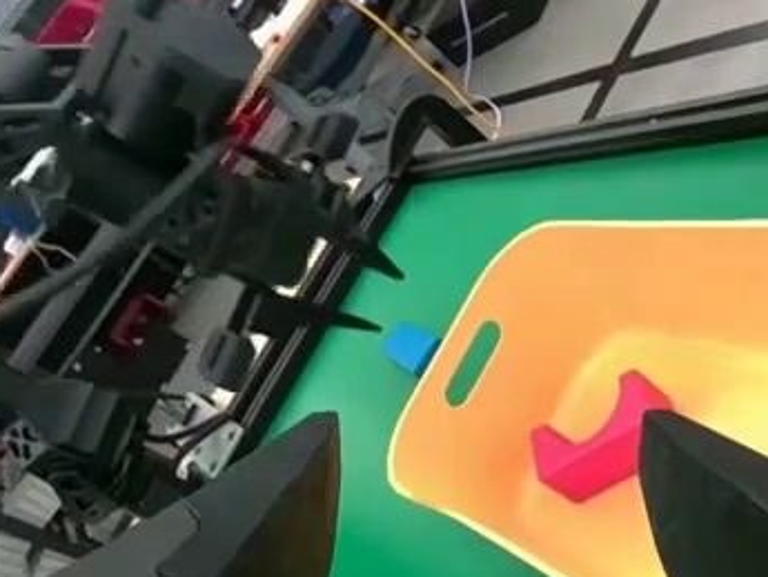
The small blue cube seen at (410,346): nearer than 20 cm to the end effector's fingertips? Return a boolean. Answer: False
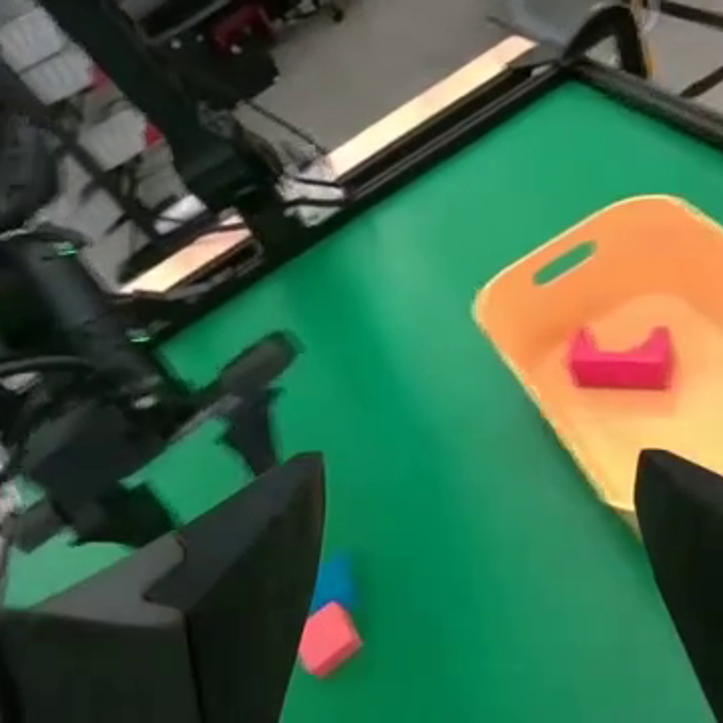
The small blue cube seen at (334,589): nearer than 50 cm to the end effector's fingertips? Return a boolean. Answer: True
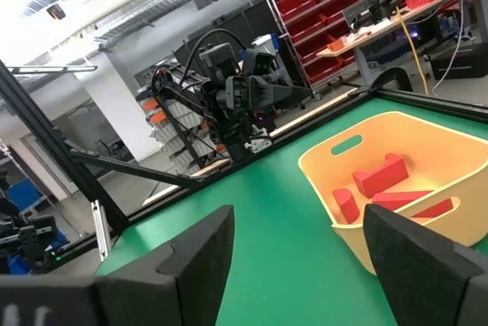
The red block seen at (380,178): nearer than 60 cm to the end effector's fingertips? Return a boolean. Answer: True
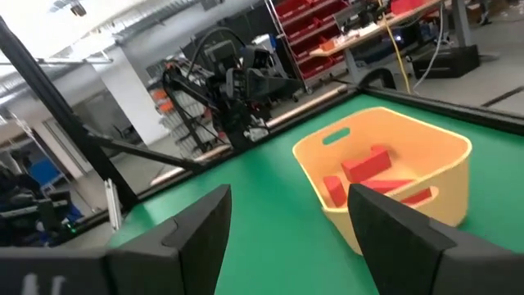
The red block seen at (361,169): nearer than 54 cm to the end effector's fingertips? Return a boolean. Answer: True
